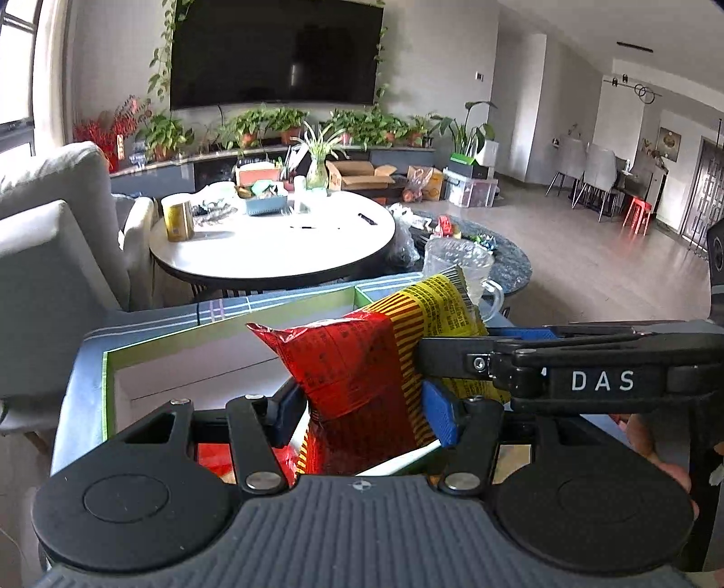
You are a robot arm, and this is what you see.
### In this picture, how far from the camera is the spot at (226, 368)?
I'd say 0.330 meters.

### in the picture how much farther away the spot at (480, 92) is than the spot at (192, 308)
The gap is 2.462 meters.

### Next, the distance between the spot at (192, 308) and the spot at (253, 419).
roughly 0.395 meters

### Please determine whether the spot at (349, 163) is closer to the camera than the spot at (179, 99). Reply YES or NO.
NO

